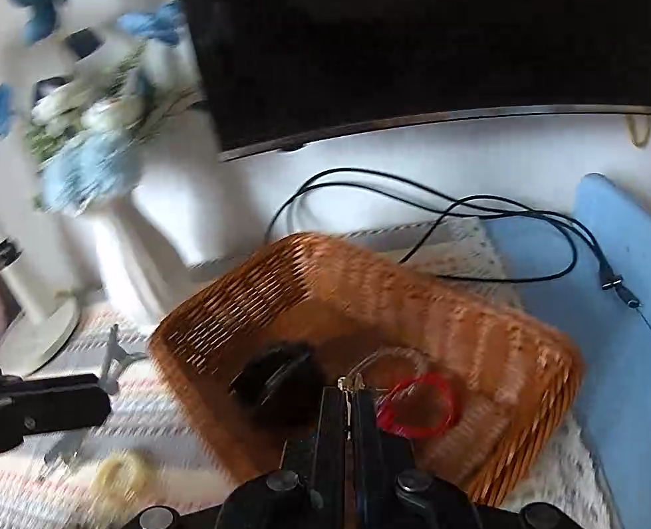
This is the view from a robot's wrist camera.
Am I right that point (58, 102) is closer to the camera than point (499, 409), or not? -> No
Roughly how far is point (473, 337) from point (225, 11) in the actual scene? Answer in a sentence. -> It's about 319 millimetres.
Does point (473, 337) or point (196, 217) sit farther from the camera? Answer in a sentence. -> Point (196, 217) is the more distant one.
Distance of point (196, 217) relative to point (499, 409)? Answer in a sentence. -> That's roughly 415 millimetres.
